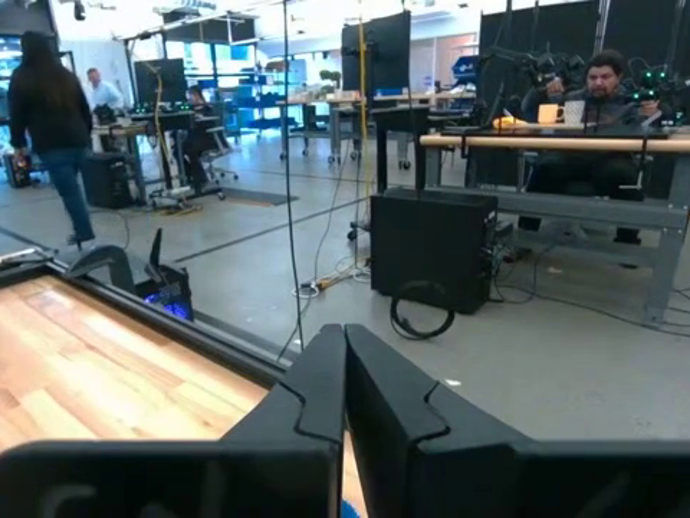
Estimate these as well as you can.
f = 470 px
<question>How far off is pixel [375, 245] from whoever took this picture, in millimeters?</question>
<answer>2594 mm</answer>
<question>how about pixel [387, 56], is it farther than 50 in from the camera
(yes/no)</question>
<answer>Yes</answer>
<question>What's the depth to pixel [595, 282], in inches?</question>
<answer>113.4 in</answer>
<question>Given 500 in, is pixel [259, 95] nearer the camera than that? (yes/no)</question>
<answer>Yes</answer>
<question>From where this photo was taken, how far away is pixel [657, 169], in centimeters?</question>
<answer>230.7 cm</answer>
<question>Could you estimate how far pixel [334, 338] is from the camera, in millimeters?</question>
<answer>95 mm</answer>
